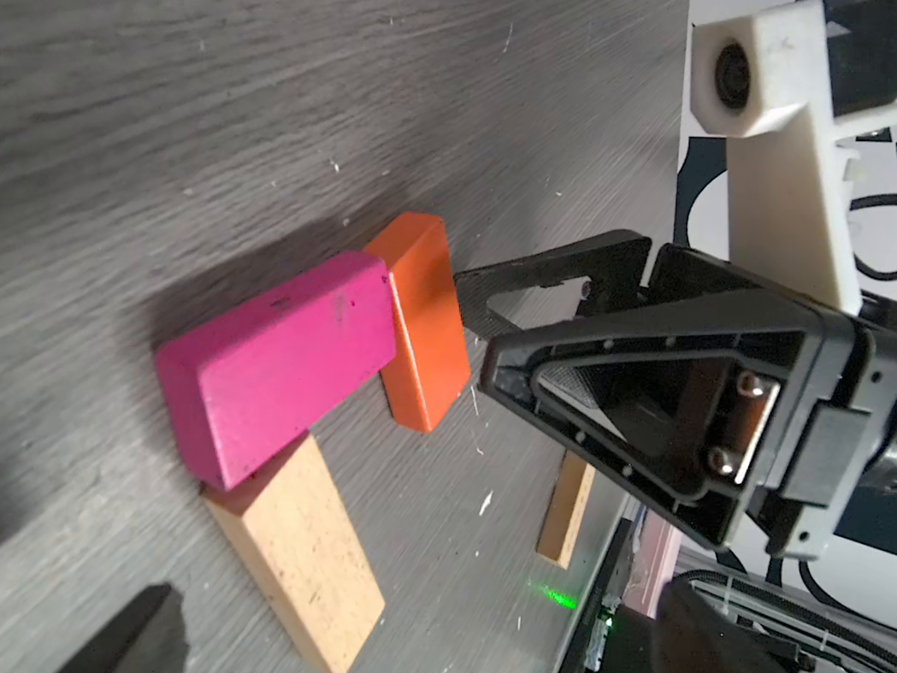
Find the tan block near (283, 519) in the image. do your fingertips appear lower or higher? lower
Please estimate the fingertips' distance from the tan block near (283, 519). about 4.9 cm
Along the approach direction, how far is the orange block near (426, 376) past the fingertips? about 8.2 cm
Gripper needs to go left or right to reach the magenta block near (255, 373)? left
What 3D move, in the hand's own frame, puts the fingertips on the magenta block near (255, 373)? 3.1 cm left, 2.1 cm up, 3.7 cm forward
